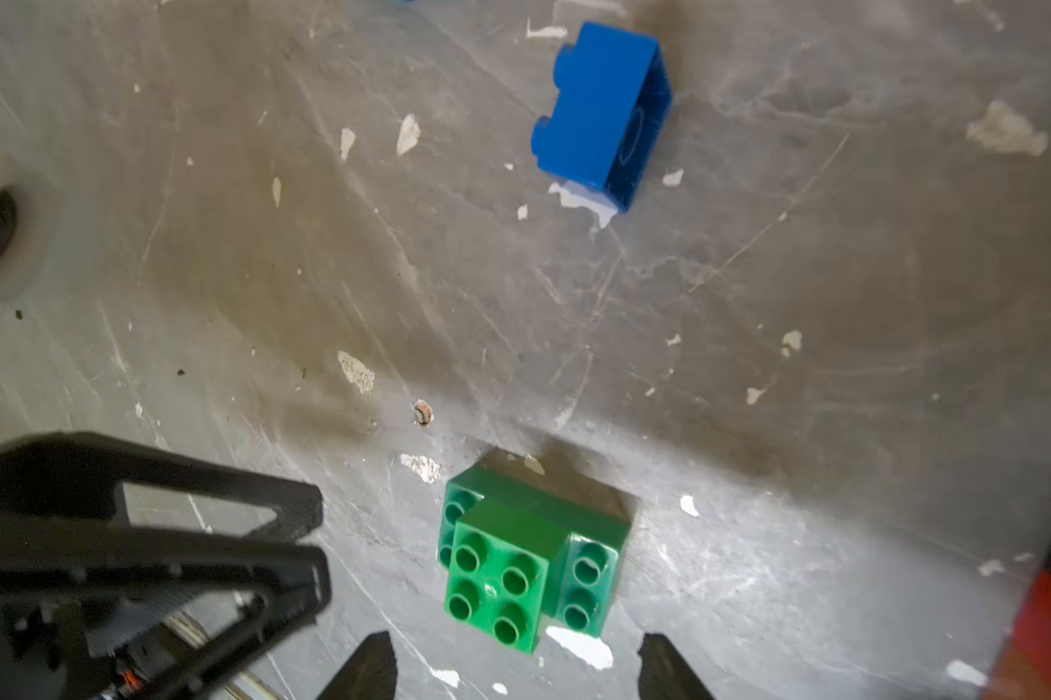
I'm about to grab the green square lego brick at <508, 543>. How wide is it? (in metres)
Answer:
0.03
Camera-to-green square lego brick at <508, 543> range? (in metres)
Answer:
0.13
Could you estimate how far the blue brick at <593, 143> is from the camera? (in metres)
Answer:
0.11
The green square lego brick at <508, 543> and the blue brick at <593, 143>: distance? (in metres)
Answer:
0.10
